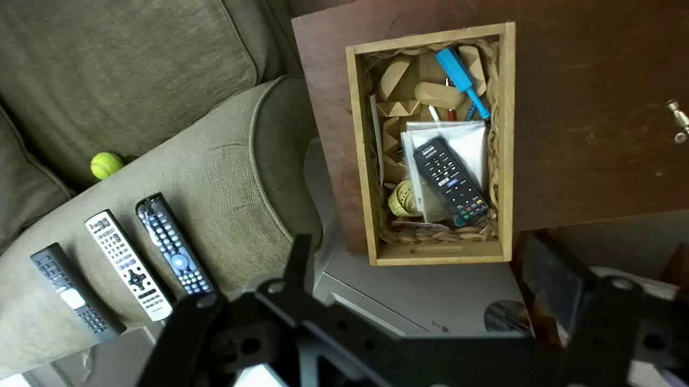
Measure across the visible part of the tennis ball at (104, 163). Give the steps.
Actual span: about 5.9 cm
Edges: (91, 172), (117, 156)
Span in pixels = sqrt((117 - 91)^2 + (172 - 156)^2) = 31 px
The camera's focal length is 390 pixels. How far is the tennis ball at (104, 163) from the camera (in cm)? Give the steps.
Depth = focal length * actual span / span in pixels = 390 * 5.9 / 31 = 74.2 cm
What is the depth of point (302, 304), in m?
0.106
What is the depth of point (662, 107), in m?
0.545
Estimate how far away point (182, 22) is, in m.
0.724
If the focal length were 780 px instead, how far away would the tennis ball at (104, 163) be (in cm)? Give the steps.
Depth = focal length * actual span / span in pixels = 780 * 5.9 / 31 = 148.5 cm
